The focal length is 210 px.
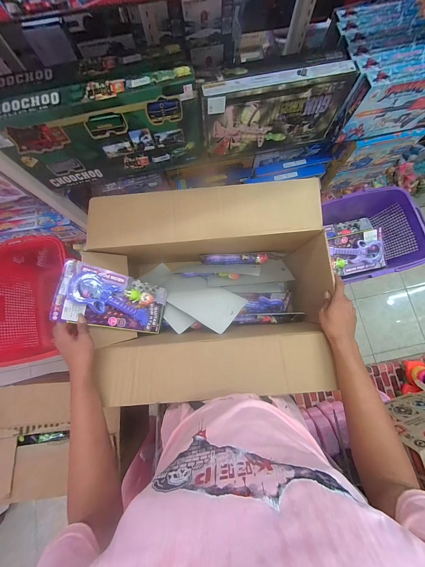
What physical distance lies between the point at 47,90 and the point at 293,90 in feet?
2.073

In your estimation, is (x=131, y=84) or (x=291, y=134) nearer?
(x=131, y=84)

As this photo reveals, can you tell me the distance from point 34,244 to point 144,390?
0.753 meters

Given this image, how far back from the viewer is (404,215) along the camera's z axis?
722mm

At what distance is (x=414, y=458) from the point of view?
0.680 meters

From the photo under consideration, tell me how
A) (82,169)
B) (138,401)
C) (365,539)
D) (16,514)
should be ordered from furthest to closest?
(16,514) > (82,169) > (138,401) > (365,539)

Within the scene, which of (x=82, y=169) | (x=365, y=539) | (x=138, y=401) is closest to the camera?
(x=365, y=539)

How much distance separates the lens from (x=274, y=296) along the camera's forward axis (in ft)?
2.464

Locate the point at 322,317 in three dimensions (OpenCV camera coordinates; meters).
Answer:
(0.265, 0.081, 0.499)

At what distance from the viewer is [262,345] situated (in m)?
0.510

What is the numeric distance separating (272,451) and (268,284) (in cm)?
58.9

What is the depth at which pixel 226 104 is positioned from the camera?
0.580 meters

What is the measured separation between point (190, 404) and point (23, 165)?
31.68 inches

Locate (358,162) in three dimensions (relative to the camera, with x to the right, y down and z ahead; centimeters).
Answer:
(61.2, -50.7, 86.9)

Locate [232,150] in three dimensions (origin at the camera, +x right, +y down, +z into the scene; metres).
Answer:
(0.069, -0.464, 0.724)

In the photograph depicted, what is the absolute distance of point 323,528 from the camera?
188mm

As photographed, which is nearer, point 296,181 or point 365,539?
point 365,539

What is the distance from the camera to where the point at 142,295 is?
0.634 metres

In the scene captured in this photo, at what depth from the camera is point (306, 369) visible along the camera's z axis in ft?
1.587

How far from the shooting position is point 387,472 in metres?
0.335

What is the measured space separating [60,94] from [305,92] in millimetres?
639

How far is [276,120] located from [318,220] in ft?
1.225
